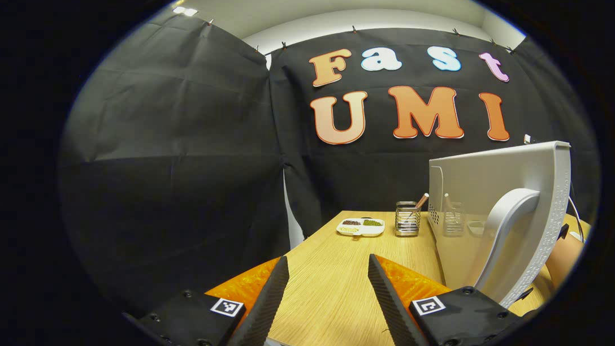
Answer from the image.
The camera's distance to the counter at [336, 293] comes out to 249 mm.
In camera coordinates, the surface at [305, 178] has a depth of 1086 mm.
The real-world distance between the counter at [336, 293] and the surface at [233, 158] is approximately 682 mm.
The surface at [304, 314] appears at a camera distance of 195 mm.
